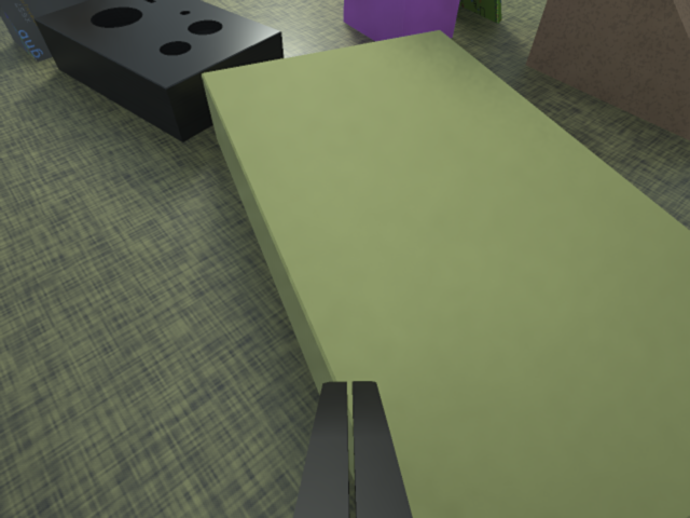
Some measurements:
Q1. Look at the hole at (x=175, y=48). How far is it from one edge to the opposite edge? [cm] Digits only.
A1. 1.8

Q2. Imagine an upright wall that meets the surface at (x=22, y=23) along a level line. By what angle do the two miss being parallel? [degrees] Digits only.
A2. 38

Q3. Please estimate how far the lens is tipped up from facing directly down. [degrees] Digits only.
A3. 40

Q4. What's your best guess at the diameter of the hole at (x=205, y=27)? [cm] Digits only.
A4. 2.1

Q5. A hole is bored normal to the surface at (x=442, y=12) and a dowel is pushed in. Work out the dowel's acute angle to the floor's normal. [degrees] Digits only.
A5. 90

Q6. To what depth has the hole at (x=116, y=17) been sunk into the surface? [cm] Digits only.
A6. 1.0

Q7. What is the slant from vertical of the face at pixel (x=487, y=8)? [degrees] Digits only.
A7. 23

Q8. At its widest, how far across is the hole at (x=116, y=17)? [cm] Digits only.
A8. 3.1

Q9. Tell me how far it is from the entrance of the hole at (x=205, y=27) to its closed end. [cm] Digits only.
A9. 0.6

